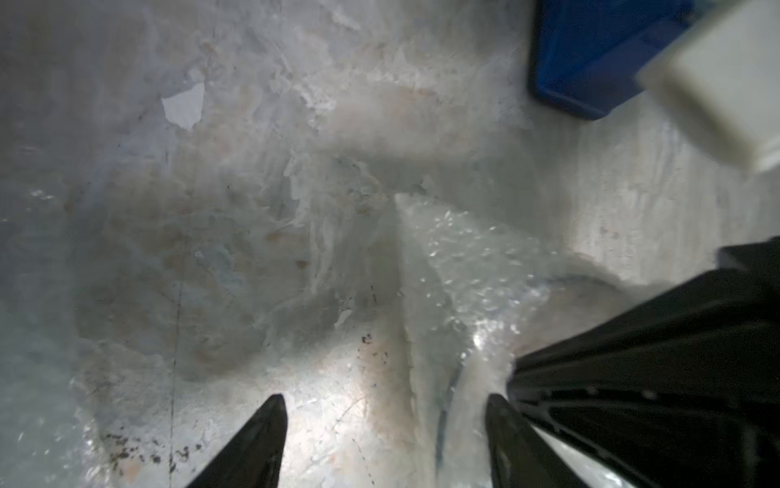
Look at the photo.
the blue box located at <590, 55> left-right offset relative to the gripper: 4.3 in right.
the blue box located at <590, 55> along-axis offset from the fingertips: 4.3 in.
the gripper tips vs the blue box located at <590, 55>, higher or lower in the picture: Lower.
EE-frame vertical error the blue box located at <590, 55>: 4.2 in up.
